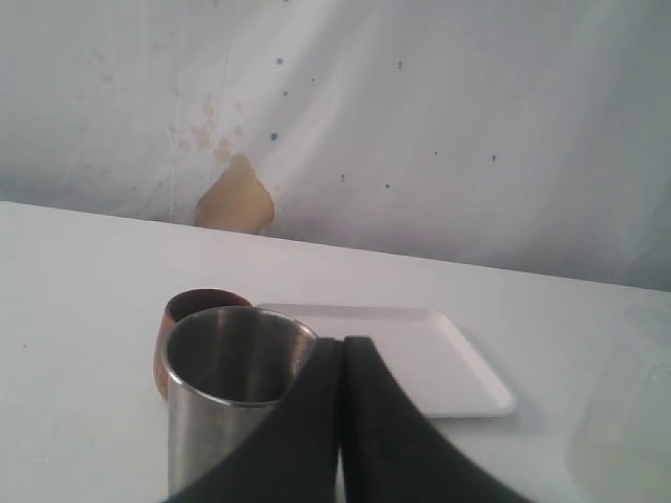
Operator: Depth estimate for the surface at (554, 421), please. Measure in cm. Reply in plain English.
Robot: Depth: 47.8 centimetres.
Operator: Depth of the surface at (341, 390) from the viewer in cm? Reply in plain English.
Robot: It's about 9.4 centimetres away.
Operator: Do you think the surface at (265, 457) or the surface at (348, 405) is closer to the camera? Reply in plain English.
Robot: The surface at (265, 457), by the look of it.
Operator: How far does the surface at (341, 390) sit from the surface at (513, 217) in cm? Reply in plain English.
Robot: Approximately 80.1 centimetres.
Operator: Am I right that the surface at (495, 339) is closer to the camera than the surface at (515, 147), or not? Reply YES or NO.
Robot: YES
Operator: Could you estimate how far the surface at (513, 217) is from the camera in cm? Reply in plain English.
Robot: It's roughly 83.9 centimetres from the lens.
